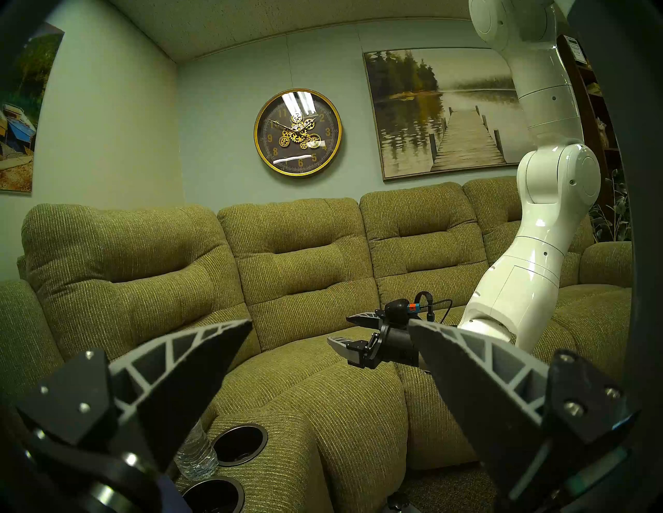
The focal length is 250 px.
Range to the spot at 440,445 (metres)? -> 0.659 metres
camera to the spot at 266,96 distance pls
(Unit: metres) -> 1.670 metres
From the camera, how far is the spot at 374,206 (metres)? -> 1.329 metres
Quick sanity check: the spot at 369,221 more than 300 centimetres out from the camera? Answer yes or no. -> no
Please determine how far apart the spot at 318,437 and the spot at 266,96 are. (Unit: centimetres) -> 195.2 centimetres
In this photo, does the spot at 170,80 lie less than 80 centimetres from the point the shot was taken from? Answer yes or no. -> no
